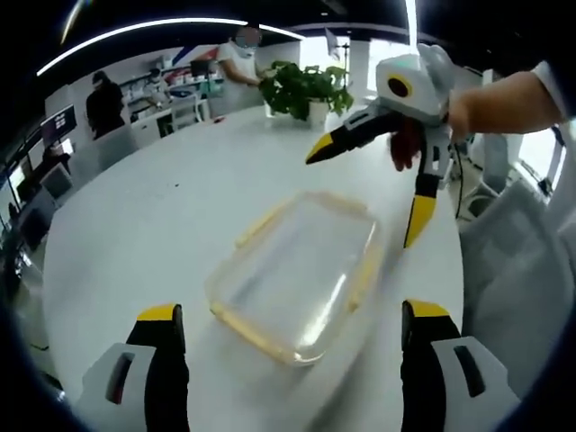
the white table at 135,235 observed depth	26.0 cm
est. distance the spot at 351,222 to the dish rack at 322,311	not visible
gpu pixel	gpu not found
